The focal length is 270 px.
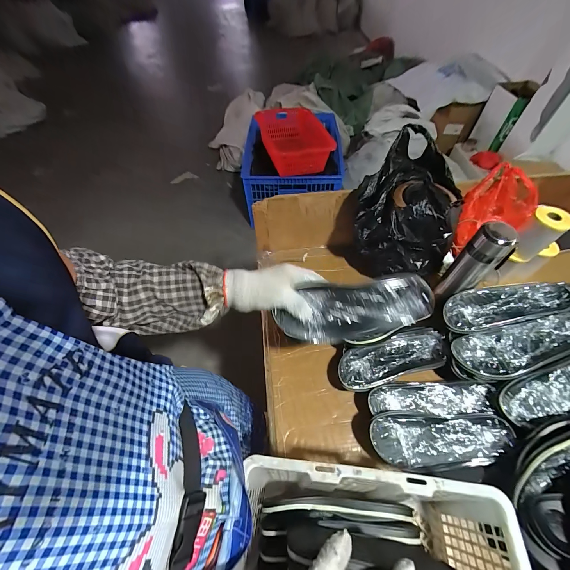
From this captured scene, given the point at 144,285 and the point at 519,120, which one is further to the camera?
the point at 519,120

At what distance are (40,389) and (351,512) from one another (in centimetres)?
43.4

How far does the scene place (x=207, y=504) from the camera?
0.958ft

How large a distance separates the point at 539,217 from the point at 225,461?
762 millimetres

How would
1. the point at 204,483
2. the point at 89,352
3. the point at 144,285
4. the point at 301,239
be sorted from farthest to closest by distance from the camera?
the point at 301,239 > the point at 144,285 > the point at 204,483 > the point at 89,352

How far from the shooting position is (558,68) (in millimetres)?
1506

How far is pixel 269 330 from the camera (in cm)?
66.8

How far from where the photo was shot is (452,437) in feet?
1.536

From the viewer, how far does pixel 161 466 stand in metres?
0.248

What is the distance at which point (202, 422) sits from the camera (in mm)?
342

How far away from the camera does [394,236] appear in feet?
1.983

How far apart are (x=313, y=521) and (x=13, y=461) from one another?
38.8 cm

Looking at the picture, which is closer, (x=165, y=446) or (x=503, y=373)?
(x=165, y=446)

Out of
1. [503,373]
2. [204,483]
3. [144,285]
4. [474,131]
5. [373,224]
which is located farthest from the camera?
[474,131]

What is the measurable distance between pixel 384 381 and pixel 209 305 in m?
0.376

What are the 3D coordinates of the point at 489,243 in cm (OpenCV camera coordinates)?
(39.5, -8.1, 52.5)

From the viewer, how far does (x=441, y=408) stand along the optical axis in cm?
50.8

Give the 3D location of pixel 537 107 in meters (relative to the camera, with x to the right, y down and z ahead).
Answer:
(1.554, -1.094, 1.677)

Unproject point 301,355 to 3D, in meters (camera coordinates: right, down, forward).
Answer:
(0.038, 0.163, 0.625)

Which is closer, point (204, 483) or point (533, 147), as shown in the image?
point (204, 483)

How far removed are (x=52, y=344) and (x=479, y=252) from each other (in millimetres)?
670

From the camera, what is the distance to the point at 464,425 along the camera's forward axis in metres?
0.467

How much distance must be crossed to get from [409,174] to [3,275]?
77.8cm
